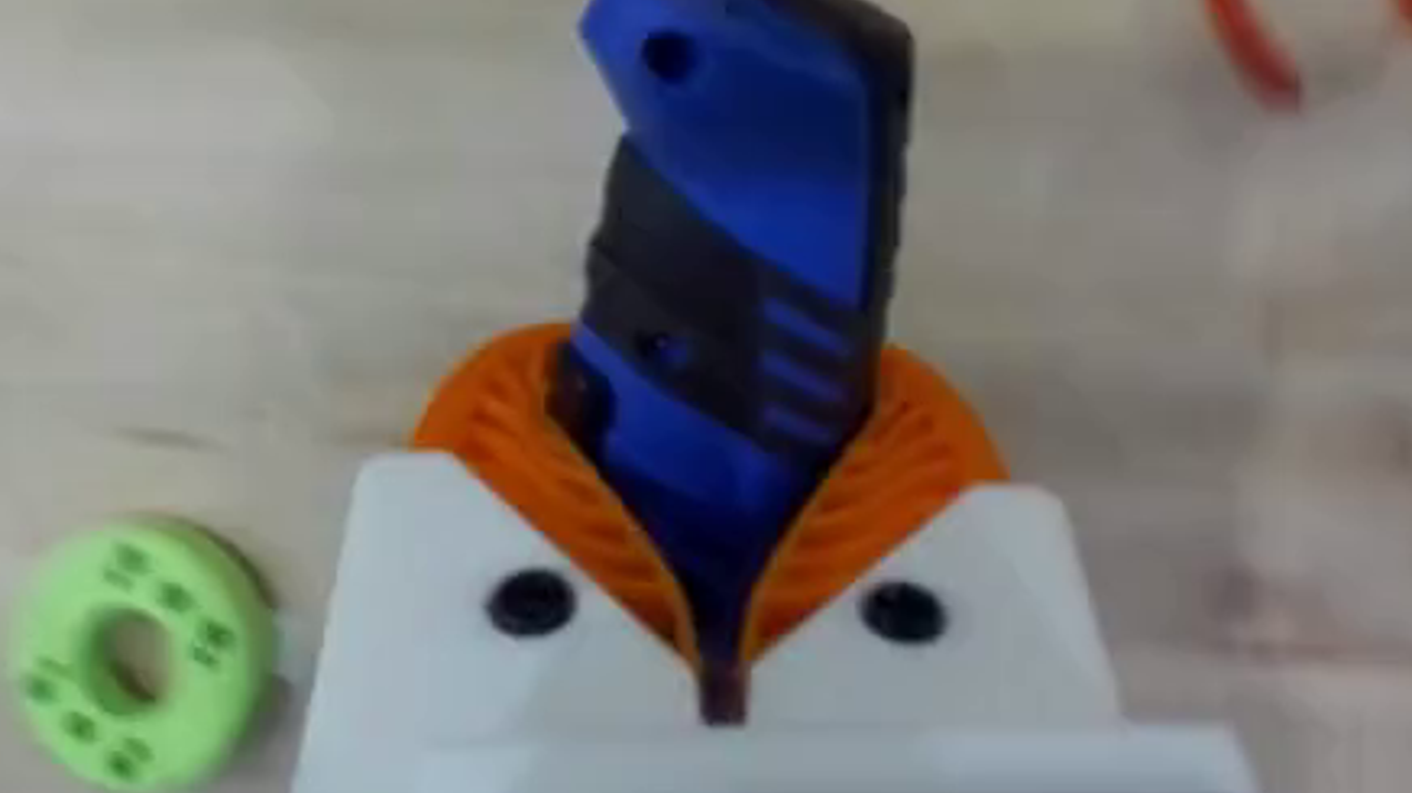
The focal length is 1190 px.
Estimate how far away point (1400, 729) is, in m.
0.365
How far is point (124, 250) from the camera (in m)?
0.422
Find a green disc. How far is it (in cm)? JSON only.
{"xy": [144, 736], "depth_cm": 40.1}
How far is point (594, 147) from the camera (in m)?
0.397
